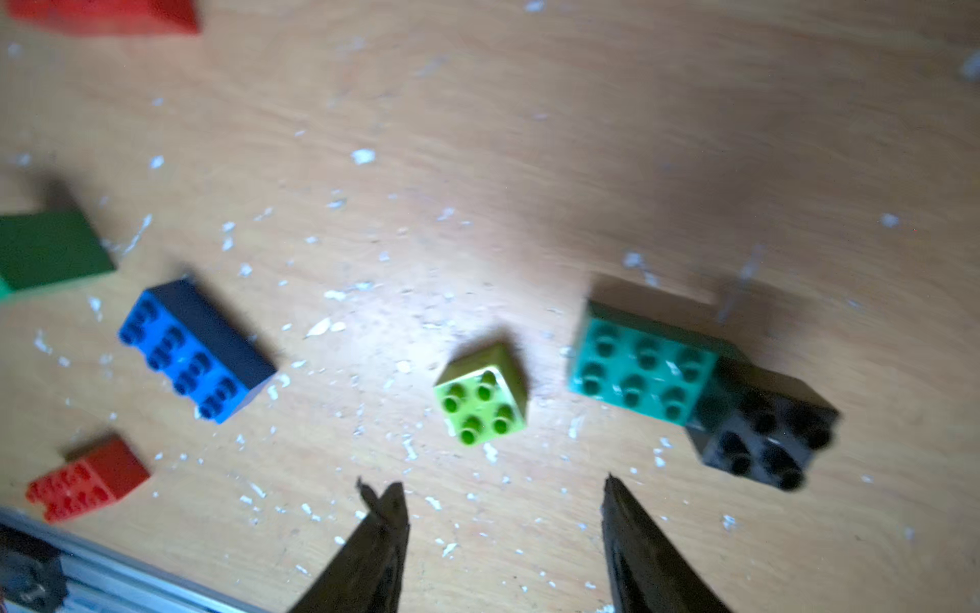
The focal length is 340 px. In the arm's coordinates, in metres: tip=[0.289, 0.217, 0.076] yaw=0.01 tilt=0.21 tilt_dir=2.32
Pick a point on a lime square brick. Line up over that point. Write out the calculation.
Lime square brick: pixel (481, 392)
Spot straight below the gripper: (516, 390)
Offset right in the picture ≈ -0.014 m
Offset up in the picture ≈ 0.001 m
Picture right, in the arm's axes = (cos(yaw), sin(yaw)) = (cos(0.01), sin(0.01)) = (1.000, 0.010)
Picture up, in the arm's axes = (-sin(yaw), cos(yaw)) = (-0.010, 1.000)
Move = offset right × picture right + offset up × picture up = -0.014 × (1.000, 0.010) + 0.001 × (-0.010, 1.000) = (-0.014, 0.001) m
New position = tip + move = (0.289, 0.217) + (-0.014, 0.001) = (0.275, 0.218) m
Length of the move = √((-0.014)² + 0.001²) = 0.014 m
Lined up before the move (within 0.02 m)? 0.014 < 0.02, so yes
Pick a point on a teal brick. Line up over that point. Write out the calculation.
Teal brick: pixel (644, 362)
Spot straight below the gripper: (516, 390)
Offset right in the picture ≈ 0.048 m
Offset up in the picture ≈ 0.019 m
Picture right, in the arm's axes = (cos(yaw), sin(yaw)) = (cos(0.01), sin(0.01)) = (1.000, 0.010)
Picture up, in the arm's axes = (-sin(yaw), cos(yaw)) = (-0.010, 1.000)
Move = offset right × picture right + offset up × picture up = 0.048 × (1.000, 0.010) + 0.019 × (-0.010, 1.000) = (0.048, 0.019) m
New position = tip + move = (0.289, 0.217) + (0.048, 0.019) = (0.337, 0.236) m
Length of the move = √(0.048² + 0.019²) = 0.052 m
Lined up before the move (within 0.02 m)? 0.052 ≥ 0.02, so no
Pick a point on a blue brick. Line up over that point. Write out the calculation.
Blue brick: pixel (189, 343)
Spot straight below the gripper: (516, 390)
Offset right in the picture ≈ -0.156 m
Offset up in the picture ≈ 0.011 m
Picture right, in the arm's axes = (cos(yaw), sin(yaw)) = (cos(0.01), sin(0.01)) = (1.000, 0.010)
Picture up, in the arm's axes = (-sin(yaw), cos(yaw)) = (-0.010, 1.000)
Move = offset right × picture right + offset up × picture up = -0.156 × (1.000, 0.010) + 0.011 × (-0.010, 1.000) = (-0.156, 0.009) m
New position = tip + move = (0.289, 0.217) + (-0.156, 0.009) = (0.133, 0.226) m
Length of the move = √((-0.156)² + 0.009²) = 0.156 m
Lined up before the move (within 0.02 m)? 0.156 ≥ 0.02, so no
